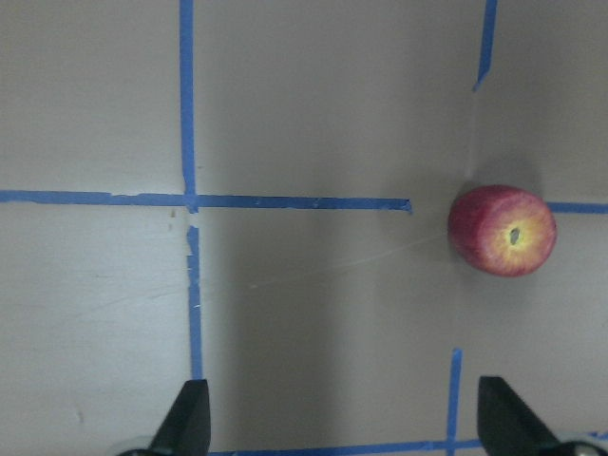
Please report the distance between the lens and the surface at column 253, row 110. Answer: 354 mm.
is the surface at column 232, row 355 closer than 700 mm to the camera
Yes or no? Answer: Yes.
Quick one: depth of the surface at column 103, row 94? Answer: 341 mm.
